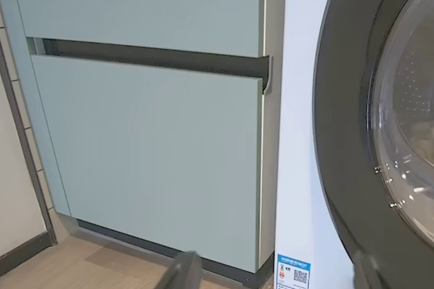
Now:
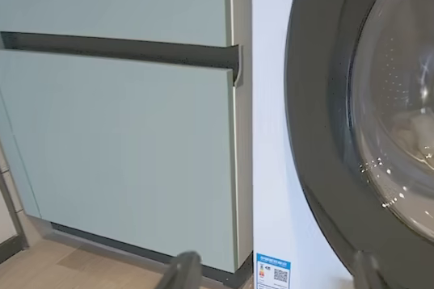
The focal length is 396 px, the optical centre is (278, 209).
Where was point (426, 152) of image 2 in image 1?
out of view
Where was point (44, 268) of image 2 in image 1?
[72, 263]
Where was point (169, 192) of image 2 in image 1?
[196, 193]
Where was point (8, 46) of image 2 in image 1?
[49, 52]
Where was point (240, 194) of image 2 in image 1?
[264, 196]
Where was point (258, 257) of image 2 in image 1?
[279, 258]
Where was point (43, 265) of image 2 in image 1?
[71, 261]
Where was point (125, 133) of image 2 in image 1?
[157, 136]
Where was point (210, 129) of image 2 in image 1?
[238, 134]
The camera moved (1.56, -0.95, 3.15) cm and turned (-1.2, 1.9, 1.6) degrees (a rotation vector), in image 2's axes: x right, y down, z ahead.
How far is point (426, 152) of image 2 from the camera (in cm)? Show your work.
In image 1: out of view, so can't triangulate
Depth ~ 52.3 cm
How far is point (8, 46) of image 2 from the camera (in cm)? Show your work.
In image 1: (49, 52)
Lens distortion: too large to triangulate
Depth ~ 72.6 cm
